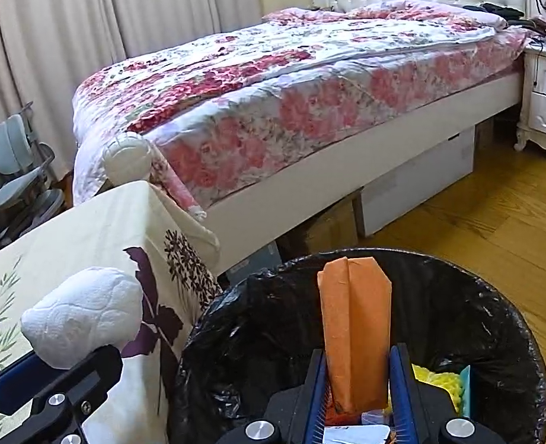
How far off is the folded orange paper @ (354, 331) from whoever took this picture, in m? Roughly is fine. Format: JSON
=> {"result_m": 0.10}
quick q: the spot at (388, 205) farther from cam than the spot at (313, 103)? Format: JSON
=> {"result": true}
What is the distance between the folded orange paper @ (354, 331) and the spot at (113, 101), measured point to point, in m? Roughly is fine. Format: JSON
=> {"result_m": 1.18}
